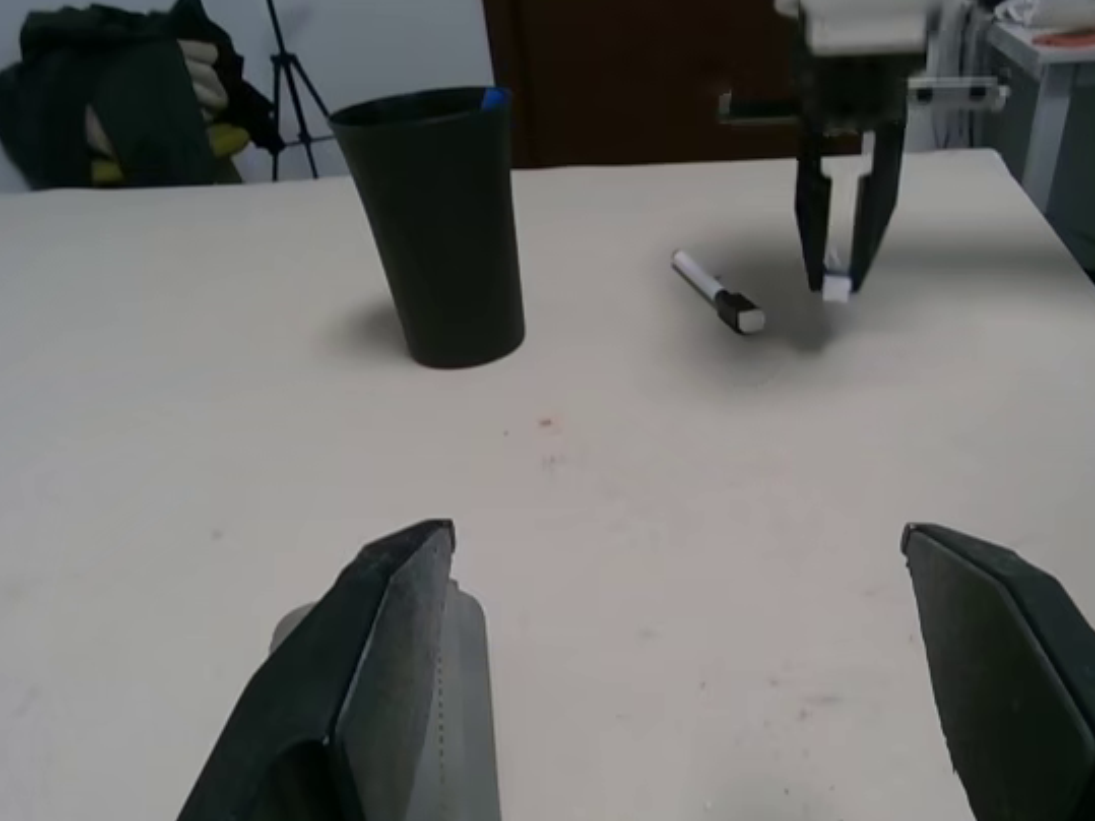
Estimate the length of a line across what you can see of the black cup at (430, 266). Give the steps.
Physical size ≈ 13.2 cm
Edges: (419, 92), (437, 366)
Apparent size = √((437 − 419)² + (366 − 92)²) = 275 px
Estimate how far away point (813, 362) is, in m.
0.36
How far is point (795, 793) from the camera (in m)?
0.18
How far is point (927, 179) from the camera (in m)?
0.56
